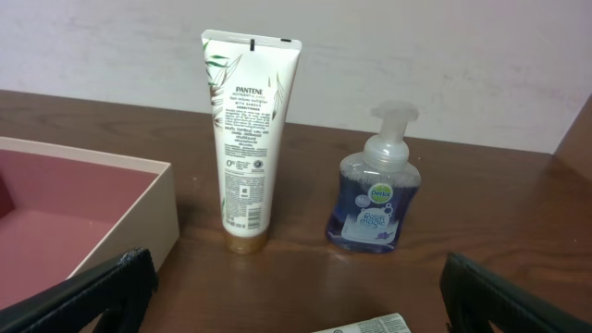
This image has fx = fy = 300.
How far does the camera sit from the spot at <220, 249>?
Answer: From where the picture was taken, the spot at <220, 249> is about 31.7 cm away.
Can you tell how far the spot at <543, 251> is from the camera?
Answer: In camera coordinates, the spot at <543, 251> has a depth of 37.0 cm.
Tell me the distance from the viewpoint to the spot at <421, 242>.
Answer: The camera is separated from the spot at <421, 242> by 35.8 cm.
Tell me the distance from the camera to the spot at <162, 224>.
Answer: Along the camera's viewing axis, the spot at <162, 224> is 27.7 cm out.
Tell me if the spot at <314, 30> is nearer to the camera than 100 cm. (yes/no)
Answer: Yes.
